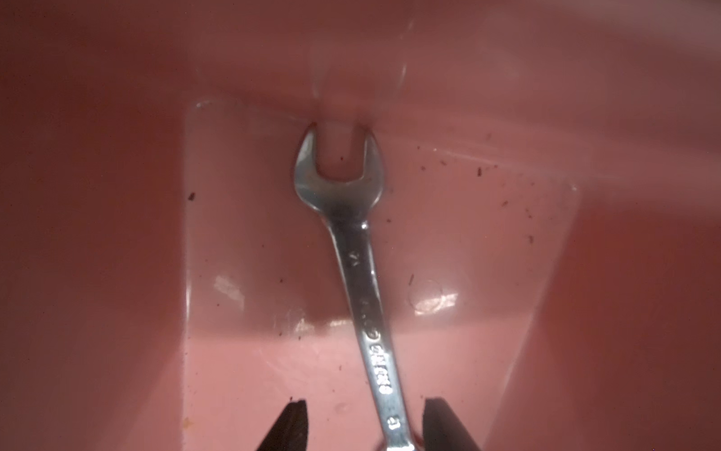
What is the distance between the camera and the spot at 260,279?
=> The z-distance from the camera to the spot at 260,279 is 11.6 cm.
Measure how much further back the spot at 258,349 is relative to the spot at 172,159.
=> Relative to the camera, the spot at 258,349 is deeper than the spot at 172,159 by 2.7 cm.
Is the spot at 227,173 further away from the camera than the spot at 480,444?
=> No.
For my depth test, please say which of the wrench at pixel 363,287 and the spot at 477,430 is the farther object.
=> Between the spot at 477,430 and the wrench at pixel 363,287, the one that lies farther from the camera is the spot at 477,430.
